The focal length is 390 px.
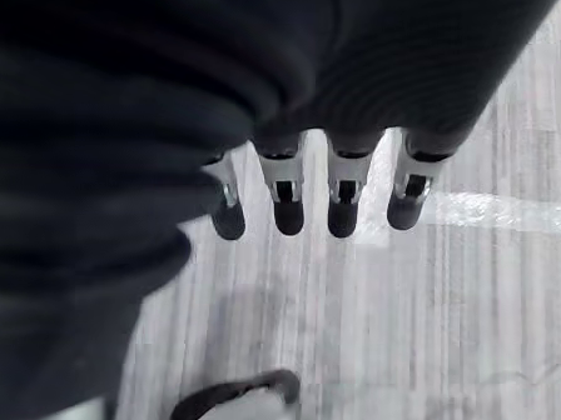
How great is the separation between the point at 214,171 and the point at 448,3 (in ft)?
0.25

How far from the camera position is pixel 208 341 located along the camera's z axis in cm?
58.8

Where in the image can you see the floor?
[516,308]

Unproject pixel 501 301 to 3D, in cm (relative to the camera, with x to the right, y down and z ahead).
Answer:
(36.1, 15.0, 62.0)

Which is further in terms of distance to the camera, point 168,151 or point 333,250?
point 333,250

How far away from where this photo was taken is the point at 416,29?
0.08m

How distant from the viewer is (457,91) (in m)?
0.09

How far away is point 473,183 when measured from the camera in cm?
67.5

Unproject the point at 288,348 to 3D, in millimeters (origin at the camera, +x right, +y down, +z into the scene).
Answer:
(12, 214, 589)

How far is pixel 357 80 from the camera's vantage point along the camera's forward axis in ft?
0.28

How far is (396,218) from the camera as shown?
21.9cm

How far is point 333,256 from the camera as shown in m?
0.64

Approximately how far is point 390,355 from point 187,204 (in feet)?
1.94

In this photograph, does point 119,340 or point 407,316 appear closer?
point 119,340

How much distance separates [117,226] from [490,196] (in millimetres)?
707

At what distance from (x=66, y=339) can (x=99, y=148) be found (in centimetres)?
5.1

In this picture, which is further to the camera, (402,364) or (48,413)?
(402,364)

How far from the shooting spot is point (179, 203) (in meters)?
0.08
